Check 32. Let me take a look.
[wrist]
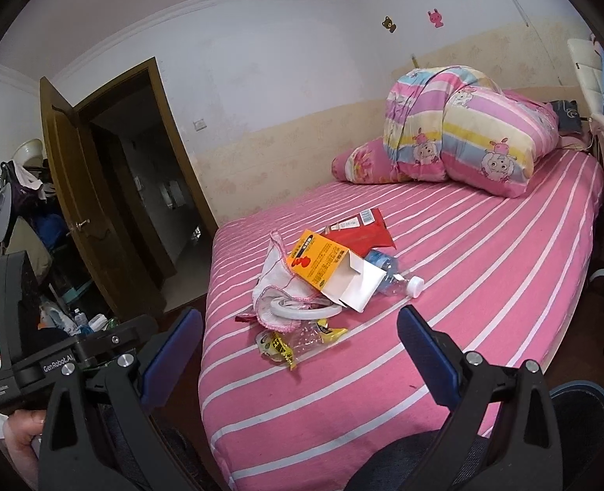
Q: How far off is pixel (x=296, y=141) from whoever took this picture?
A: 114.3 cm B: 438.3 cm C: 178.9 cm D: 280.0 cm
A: C
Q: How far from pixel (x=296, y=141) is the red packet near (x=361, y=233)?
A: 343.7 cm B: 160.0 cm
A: B
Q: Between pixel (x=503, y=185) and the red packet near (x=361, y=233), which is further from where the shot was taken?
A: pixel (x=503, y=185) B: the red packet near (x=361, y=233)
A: A
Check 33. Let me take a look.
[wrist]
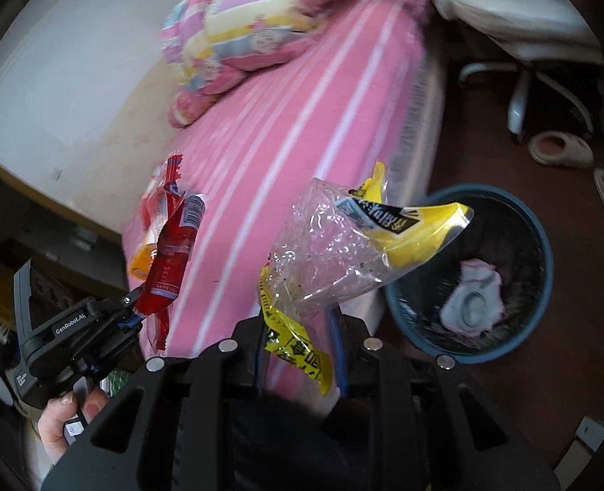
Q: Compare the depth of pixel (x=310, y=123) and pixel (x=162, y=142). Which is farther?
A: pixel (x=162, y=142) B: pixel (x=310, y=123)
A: A
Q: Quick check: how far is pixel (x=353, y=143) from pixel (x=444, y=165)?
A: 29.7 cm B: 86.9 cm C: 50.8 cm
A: C
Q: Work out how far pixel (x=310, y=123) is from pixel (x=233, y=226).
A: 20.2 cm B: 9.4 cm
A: A
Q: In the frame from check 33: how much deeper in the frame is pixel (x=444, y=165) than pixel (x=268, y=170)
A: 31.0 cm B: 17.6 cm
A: A
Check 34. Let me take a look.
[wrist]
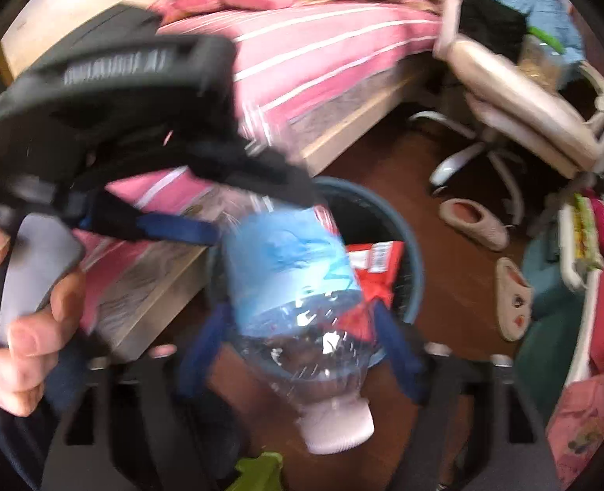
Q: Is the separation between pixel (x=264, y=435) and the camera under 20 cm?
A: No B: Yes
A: A
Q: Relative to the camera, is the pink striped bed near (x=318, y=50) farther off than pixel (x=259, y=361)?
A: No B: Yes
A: B
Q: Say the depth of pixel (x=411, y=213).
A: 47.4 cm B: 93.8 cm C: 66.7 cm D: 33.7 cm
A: C
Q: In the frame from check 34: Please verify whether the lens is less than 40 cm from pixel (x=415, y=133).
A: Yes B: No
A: B
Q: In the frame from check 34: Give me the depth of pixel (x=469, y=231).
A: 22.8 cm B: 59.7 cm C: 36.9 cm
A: B
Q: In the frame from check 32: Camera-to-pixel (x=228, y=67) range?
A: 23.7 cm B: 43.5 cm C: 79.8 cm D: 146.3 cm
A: D
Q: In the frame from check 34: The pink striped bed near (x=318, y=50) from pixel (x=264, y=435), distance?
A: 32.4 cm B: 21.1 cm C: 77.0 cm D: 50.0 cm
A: C
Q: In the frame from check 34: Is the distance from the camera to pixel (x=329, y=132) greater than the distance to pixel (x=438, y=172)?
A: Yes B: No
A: B
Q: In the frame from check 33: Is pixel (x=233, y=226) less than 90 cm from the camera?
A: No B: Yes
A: B
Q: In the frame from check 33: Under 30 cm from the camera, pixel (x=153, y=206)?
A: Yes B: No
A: B
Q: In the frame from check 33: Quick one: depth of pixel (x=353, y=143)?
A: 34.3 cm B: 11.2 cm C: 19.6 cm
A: A
